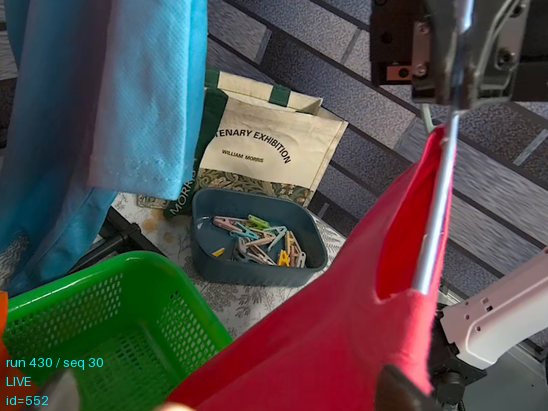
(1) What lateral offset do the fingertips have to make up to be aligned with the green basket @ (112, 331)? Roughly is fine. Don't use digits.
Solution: left by six inches
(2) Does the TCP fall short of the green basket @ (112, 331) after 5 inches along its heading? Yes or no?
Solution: yes
